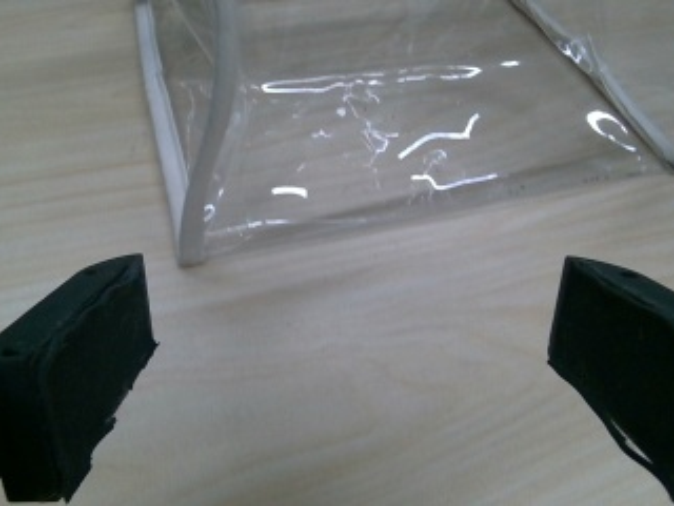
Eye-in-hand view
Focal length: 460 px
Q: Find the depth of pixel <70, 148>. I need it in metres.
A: 0.206 m
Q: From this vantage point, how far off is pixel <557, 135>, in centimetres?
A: 24.5 cm
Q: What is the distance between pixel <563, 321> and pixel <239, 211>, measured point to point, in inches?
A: 5.5 in
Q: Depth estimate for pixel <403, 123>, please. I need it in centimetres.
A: 23.8 cm
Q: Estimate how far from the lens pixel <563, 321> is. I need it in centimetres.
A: 9.1 cm
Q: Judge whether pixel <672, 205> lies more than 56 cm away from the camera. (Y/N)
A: N
